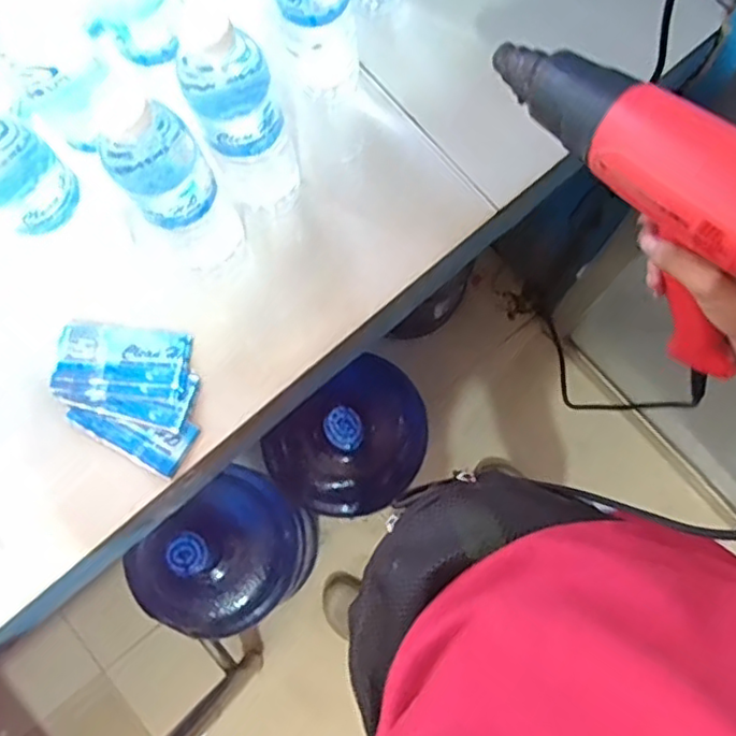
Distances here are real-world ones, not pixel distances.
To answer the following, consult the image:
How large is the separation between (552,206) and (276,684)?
102.5 centimetres

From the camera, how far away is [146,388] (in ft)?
1.873

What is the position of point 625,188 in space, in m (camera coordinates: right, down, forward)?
(0.172, -0.119, 0.456)

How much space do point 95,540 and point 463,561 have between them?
0.968 ft

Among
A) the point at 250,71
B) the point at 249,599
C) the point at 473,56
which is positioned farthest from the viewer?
the point at 249,599

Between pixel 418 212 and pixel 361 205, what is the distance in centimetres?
5.0

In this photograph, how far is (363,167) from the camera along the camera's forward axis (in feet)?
2.019

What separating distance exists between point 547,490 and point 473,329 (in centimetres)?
99.5

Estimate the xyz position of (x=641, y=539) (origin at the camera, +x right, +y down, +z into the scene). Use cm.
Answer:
(17.1, 10.8, 41.8)

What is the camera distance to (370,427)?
1.032 metres

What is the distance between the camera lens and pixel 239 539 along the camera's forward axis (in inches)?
39.49

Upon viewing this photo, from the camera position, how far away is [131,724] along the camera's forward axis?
1.273 meters

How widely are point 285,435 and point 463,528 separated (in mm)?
552

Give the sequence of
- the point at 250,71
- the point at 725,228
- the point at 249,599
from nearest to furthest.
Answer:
the point at 725,228 → the point at 250,71 → the point at 249,599

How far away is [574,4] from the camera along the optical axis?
65.0cm

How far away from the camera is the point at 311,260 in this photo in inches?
23.67

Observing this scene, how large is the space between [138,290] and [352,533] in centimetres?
84.6

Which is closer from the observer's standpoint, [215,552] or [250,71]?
[250,71]

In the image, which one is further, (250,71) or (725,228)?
(250,71)

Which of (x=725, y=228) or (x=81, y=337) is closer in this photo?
(x=725, y=228)

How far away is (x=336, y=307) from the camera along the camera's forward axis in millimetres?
597

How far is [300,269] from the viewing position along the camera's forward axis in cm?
60.0

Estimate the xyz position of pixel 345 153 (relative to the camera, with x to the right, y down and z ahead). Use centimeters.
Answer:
(-1.9, -19.0, 62.2)
